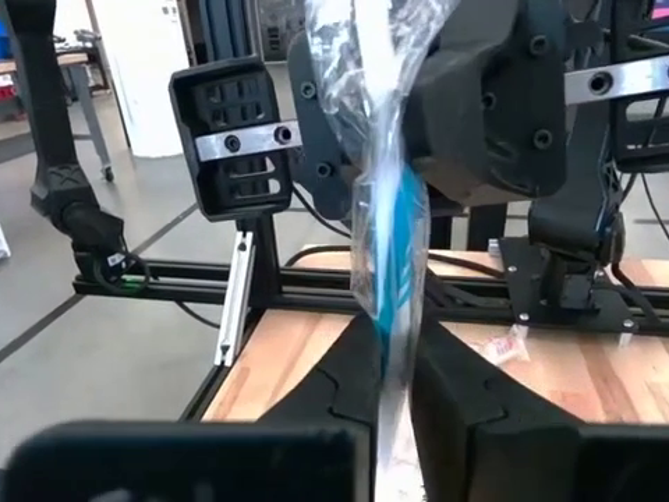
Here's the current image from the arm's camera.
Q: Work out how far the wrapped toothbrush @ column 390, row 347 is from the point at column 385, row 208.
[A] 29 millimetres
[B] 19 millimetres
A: A
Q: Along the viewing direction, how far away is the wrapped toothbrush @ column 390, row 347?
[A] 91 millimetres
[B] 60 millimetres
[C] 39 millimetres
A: A
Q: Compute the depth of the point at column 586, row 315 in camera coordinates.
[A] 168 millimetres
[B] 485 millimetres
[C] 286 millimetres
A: B
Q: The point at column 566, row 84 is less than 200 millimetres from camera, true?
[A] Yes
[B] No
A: A
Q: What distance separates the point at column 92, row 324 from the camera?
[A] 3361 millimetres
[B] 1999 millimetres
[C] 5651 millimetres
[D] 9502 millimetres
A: B
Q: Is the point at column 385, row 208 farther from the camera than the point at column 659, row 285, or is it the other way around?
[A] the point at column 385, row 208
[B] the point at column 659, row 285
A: B
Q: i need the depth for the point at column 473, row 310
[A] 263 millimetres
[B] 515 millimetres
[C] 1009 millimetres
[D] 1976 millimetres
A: B
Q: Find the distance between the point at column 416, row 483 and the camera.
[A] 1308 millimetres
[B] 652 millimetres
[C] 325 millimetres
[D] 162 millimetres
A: C
